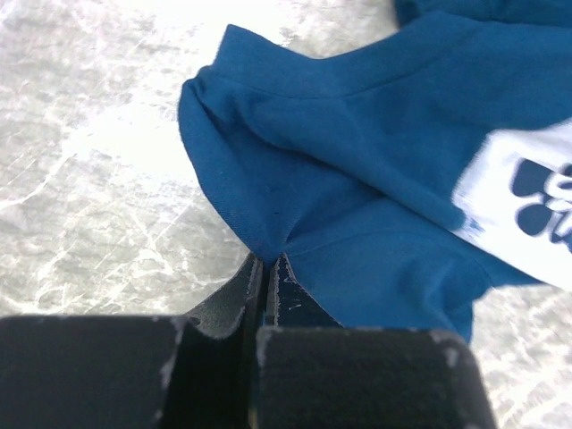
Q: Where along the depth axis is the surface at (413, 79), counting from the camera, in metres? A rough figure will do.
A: 0.19
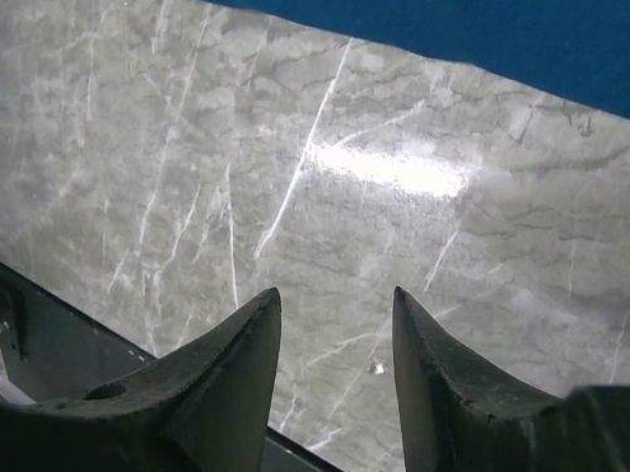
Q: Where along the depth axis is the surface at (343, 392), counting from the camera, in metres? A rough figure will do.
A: 0.25
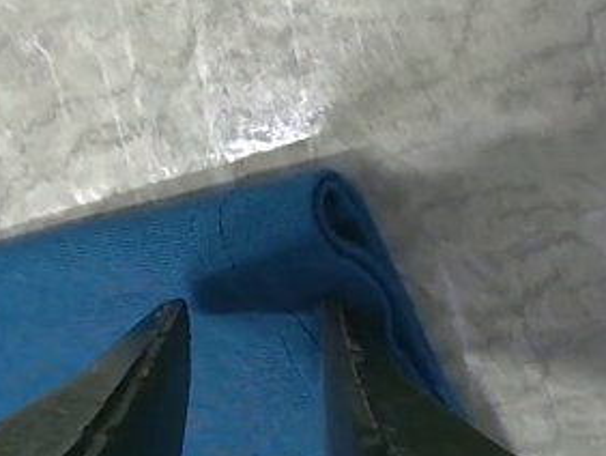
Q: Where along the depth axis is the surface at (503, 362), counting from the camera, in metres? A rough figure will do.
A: 0.14
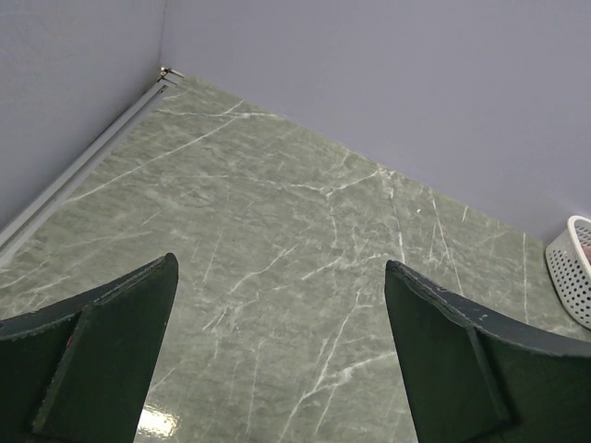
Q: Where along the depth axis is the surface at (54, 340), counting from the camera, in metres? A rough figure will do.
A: 0.07
